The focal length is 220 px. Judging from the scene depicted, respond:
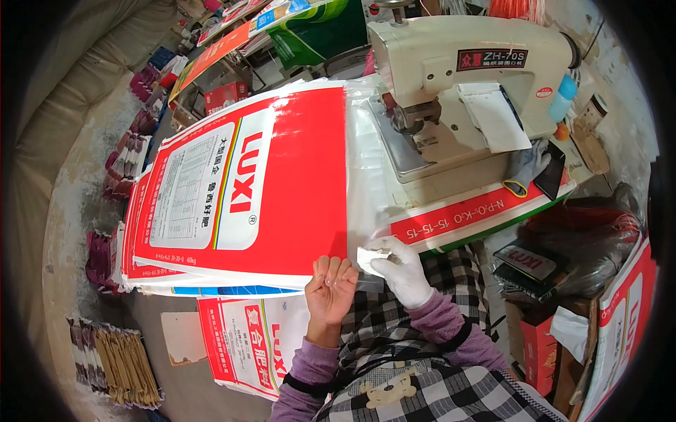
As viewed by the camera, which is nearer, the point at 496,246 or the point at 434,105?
the point at 434,105

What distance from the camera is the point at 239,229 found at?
47.6cm

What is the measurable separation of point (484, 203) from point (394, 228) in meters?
0.21

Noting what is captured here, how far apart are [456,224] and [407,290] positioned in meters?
0.20

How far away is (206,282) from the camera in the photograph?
48.8cm

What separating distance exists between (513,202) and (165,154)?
123.1cm

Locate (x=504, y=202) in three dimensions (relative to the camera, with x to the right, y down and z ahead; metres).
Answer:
(0.373, -0.020, 0.368)

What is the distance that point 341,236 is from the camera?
0.44 metres

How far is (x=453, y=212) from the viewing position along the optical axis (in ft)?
1.32

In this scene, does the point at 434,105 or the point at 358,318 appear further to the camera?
the point at 358,318

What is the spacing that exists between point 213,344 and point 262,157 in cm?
107.6

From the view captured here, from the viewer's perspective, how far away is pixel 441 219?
1.351 feet

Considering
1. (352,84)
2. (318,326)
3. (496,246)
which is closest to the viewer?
(318,326)

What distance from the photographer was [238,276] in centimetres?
46.6

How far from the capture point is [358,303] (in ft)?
1.64

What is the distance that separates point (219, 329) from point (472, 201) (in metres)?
1.24

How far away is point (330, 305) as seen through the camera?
343 millimetres

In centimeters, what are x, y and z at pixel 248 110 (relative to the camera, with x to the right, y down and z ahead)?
(-27.5, -32.2, 60.3)

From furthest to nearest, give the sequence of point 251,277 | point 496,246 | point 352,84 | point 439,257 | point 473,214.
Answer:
1. point 496,246
2. point 352,84
3. point 439,257
4. point 251,277
5. point 473,214

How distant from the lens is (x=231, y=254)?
0.47m

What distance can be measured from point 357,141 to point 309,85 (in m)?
0.27

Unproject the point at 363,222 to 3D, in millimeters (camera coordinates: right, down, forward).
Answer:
(62, 23, 458)

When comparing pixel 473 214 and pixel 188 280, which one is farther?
pixel 188 280
